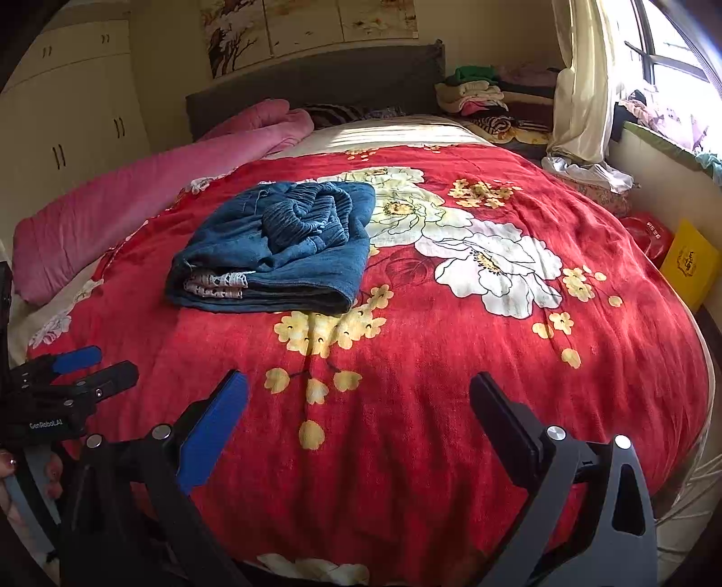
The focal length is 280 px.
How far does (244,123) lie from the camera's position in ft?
3.769

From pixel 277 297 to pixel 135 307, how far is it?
8.19 inches

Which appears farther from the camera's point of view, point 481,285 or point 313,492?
point 481,285

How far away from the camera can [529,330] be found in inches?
6.69

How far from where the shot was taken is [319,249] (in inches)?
9.84

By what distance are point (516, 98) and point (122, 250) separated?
1.970 m

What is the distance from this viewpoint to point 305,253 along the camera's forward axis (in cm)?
24.2

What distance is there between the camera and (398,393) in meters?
0.151

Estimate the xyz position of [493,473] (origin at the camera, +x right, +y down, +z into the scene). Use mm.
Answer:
(73, 94, 113)

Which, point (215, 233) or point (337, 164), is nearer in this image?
point (215, 233)

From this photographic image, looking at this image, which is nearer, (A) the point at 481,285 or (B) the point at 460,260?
(A) the point at 481,285

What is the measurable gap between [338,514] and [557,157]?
171.1 centimetres

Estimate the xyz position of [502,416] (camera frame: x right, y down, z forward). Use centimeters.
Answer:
(5.0, 4.1, 8.0)

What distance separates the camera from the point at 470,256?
236mm

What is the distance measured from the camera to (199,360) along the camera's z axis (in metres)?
0.188

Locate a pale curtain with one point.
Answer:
(582,86)

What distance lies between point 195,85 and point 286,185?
267.3cm

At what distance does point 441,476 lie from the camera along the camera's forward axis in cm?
11.8
